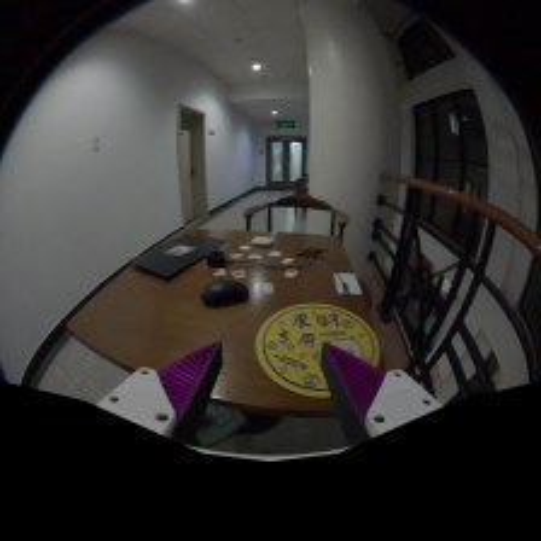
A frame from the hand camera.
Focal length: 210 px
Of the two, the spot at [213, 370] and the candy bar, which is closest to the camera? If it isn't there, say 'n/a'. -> n/a
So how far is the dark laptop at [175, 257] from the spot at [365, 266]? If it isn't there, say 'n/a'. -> 5 feet
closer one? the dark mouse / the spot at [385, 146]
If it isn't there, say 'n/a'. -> the dark mouse
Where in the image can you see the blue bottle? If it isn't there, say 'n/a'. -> n/a
